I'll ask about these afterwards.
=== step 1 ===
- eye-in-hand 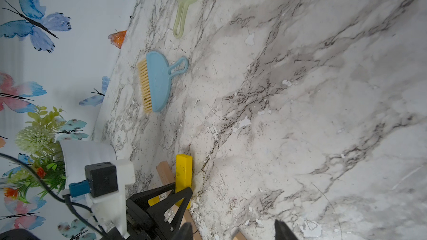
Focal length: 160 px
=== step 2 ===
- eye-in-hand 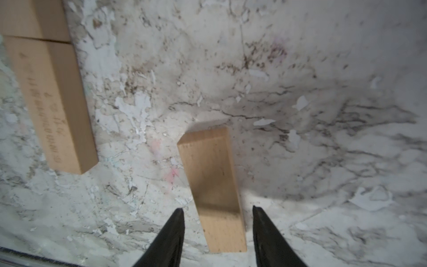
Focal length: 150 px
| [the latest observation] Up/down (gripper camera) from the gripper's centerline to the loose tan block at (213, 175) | up |
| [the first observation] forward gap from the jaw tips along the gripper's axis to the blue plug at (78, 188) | 6.9 cm |
